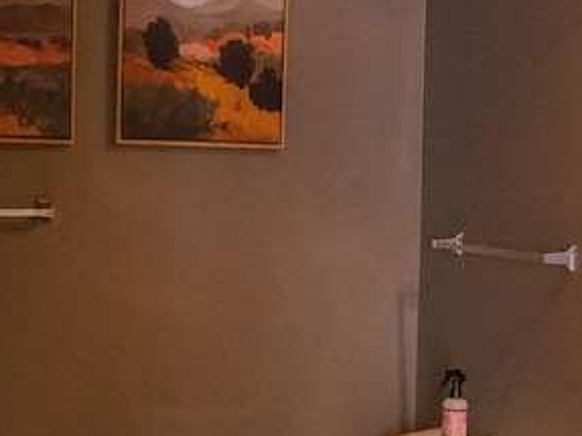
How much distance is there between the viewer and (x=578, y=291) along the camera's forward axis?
2302 millimetres

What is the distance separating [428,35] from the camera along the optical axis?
117 inches

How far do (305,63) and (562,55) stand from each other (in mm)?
745

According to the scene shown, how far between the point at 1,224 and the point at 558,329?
1.28 m

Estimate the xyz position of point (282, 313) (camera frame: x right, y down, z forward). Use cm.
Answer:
(-2, 24, 288)

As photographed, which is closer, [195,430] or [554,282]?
[554,282]

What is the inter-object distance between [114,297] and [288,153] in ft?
1.83

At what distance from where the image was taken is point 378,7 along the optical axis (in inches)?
116

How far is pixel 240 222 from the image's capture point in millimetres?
2846

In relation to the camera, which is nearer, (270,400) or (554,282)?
(554,282)

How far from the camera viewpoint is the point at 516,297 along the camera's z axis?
253 cm

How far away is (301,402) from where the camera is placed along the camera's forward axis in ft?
9.56

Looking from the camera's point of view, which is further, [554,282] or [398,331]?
[398,331]

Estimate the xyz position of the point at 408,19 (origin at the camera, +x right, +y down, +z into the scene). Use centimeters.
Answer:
(31, -52, 298)

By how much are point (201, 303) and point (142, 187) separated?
1.03 feet

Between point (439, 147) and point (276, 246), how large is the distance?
1.59 ft

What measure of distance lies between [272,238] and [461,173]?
1.63 ft

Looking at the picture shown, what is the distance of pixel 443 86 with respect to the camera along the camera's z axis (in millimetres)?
2886

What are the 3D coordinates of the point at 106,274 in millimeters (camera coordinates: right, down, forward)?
(-434, 136, 2741)

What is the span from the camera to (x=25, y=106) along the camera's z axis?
2659mm

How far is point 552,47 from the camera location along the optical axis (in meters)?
2.40
